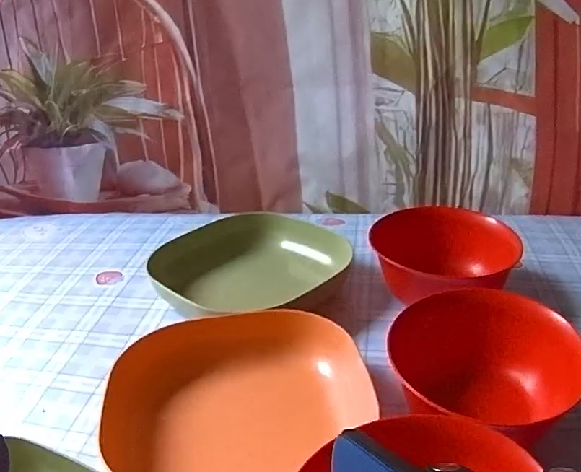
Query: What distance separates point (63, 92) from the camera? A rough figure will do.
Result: approximately 68 centimeters
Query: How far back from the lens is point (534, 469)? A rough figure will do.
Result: approximately 20 centimeters
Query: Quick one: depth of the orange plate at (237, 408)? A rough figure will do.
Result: approximately 32 centimeters
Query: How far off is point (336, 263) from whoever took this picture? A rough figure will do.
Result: approximately 44 centimeters
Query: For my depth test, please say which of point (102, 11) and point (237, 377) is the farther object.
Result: point (102, 11)
